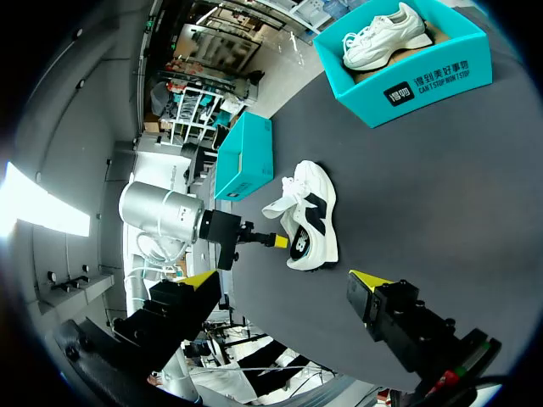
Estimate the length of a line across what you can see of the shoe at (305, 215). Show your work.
Real size ≈ 23.1 cm
Endpoints: (288, 178), (327, 262)
Size in pixels = √((327 - 288)² + (262 - 178)²) = 93 px
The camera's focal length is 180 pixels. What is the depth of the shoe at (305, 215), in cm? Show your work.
Distance = focal length · real size / size in pixels = 180 · 23.1 / 93 = 44.7 cm
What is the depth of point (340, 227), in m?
0.42
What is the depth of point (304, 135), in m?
0.56
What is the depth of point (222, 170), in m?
0.94
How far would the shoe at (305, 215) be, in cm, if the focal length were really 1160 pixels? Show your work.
Distance = focal length · real size / size in pixels = 1160 · 23.1 / 93 = 288.1 cm
